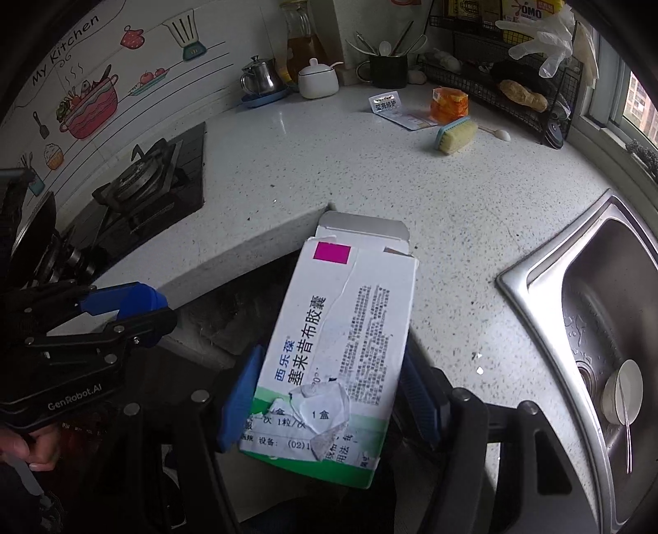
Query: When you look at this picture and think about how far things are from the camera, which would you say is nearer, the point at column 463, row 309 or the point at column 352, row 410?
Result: the point at column 352, row 410
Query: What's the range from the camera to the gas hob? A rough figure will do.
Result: approx. 352 millimeters
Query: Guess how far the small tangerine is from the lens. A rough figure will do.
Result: no small tangerine in this image
